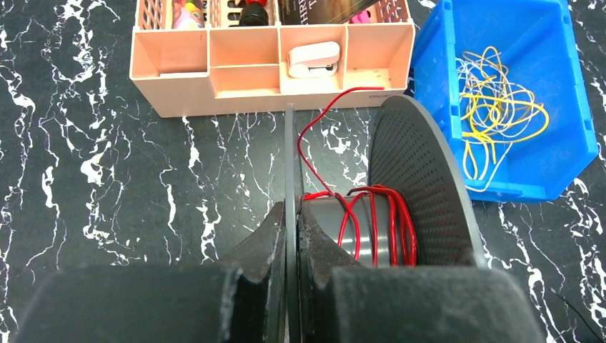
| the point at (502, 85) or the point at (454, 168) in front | The point at (454, 168). |
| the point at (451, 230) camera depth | 0.12m. |
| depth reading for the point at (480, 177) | 0.40m. |
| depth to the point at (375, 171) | 0.22m. |
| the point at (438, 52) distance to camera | 0.36m. |
